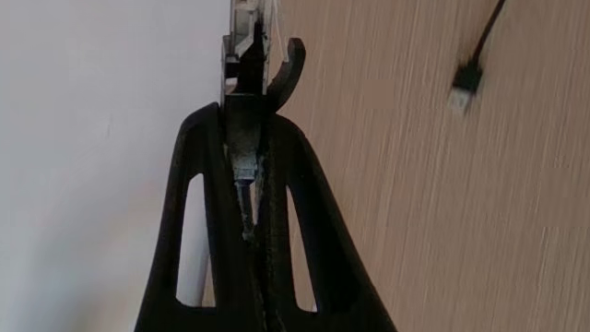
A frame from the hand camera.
(1) If I drew a straight line from pixel [73, 302] to pixel [403, 43], how long would it be?
(A) 30 mm (B) 133 mm (C) 279 mm (D) 63 mm
Solution: C
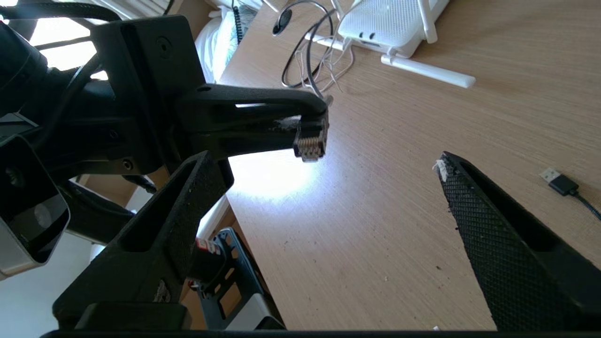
(2) If I drew a straight line from pixel [243, 324] to pixel [548, 86], how long would it be?
(A) 833 mm (B) 553 mm
Solution: B
